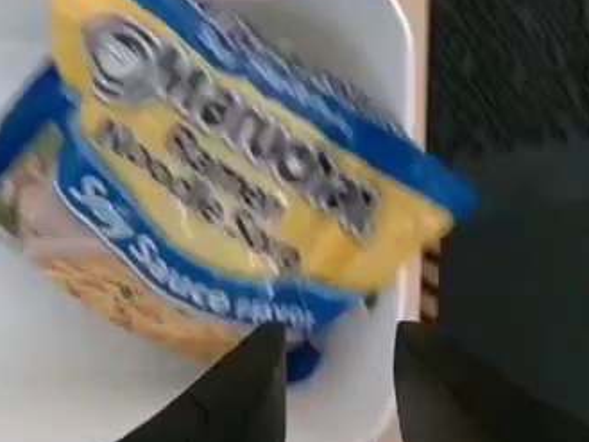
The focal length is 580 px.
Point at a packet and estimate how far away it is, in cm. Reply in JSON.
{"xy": [199, 179], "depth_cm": 15.7}
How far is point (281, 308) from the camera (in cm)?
16.8
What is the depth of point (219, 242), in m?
0.16
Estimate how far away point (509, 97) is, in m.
0.55
